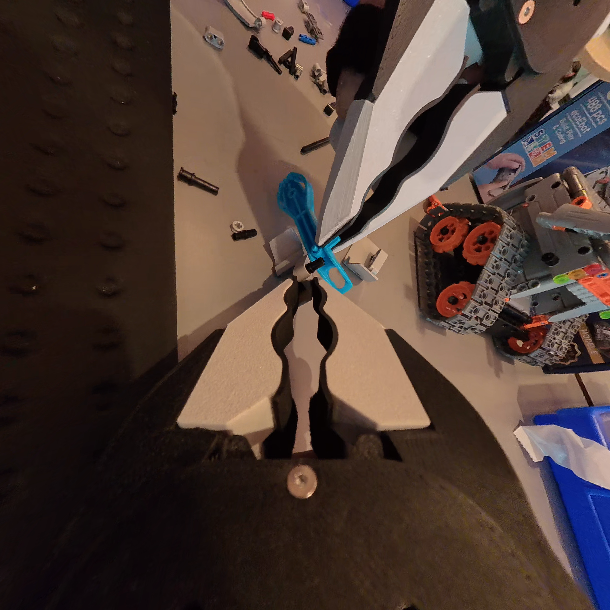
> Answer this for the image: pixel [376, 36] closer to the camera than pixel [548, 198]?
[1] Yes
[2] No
1
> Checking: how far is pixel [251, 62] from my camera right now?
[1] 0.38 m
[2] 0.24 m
2
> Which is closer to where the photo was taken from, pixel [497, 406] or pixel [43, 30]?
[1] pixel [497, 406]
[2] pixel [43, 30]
2
